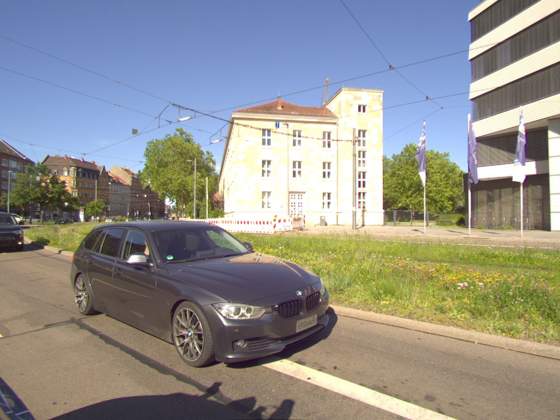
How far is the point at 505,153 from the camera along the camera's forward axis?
31.0 m

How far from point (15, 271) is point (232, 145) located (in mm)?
34760

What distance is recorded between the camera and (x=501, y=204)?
33.2 metres

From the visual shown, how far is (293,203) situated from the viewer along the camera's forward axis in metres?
40.6

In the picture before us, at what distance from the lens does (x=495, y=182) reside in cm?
3346

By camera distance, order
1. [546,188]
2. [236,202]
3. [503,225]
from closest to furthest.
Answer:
[546,188] < [503,225] < [236,202]

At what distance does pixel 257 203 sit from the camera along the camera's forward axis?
39.4m

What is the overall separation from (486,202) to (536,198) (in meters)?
4.99

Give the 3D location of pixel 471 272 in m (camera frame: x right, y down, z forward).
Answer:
(4.11, 1.31, 7.63)

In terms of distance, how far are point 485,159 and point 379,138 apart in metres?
11.8

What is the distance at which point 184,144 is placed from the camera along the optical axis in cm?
6276

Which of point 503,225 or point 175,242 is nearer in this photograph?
point 175,242

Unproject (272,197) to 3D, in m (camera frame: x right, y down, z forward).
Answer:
(-0.92, -1.44, 39.72)

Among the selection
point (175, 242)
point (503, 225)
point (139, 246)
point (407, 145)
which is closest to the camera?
point (139, 246)

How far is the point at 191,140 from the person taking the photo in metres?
68.6

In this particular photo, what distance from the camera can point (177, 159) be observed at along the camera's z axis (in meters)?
62.2

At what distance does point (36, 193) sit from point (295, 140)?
5133 centimetres

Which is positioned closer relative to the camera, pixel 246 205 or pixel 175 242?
pixel 175 242

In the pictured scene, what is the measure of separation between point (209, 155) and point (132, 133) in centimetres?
4894

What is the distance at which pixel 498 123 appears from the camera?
30095 millimetres

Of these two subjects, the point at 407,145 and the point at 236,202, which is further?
the point at 407,145

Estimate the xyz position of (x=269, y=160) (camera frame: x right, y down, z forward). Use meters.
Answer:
(-1.23, -5.52, 39.81)

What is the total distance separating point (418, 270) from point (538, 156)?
2873cm
